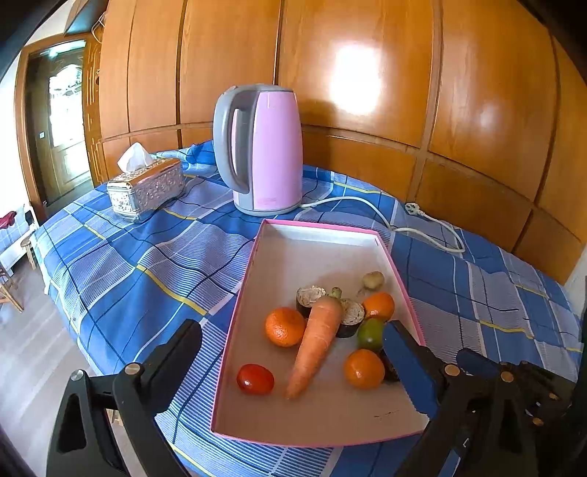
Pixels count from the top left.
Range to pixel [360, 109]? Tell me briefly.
The depth is 43.3 cm.
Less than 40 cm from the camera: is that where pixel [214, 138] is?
Yep.
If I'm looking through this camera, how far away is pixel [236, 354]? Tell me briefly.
19.1 cm or so.
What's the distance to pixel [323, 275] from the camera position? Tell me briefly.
Its depth is about 29.8 cm.
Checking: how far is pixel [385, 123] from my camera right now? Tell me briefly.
The depth is 43.1 cm.
